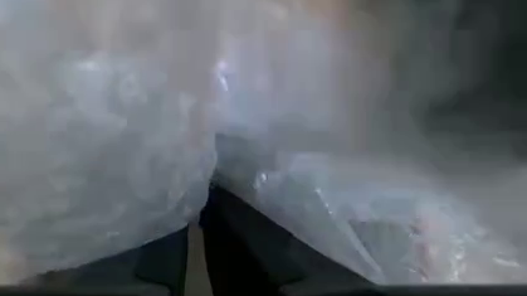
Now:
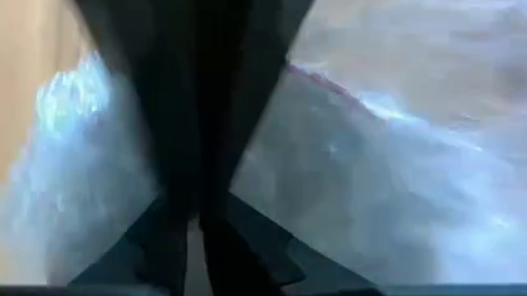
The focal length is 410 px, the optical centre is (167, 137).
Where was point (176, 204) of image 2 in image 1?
on the gripper
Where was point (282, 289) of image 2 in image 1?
on the gripper
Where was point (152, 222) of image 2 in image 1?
on the gripper
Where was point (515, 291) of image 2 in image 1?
on the gripper
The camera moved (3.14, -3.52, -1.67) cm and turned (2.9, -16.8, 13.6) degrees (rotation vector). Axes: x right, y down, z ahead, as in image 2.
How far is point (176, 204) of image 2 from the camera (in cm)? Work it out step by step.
Match in image 1: it moves with the camera, so can't triangulate
Estimated depth ≈ 9.0 cm
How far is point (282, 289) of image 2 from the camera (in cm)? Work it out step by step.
Match in image 1: it moves with the camera, so can't triangulate
Estimated depth ≈ 5.7 cm
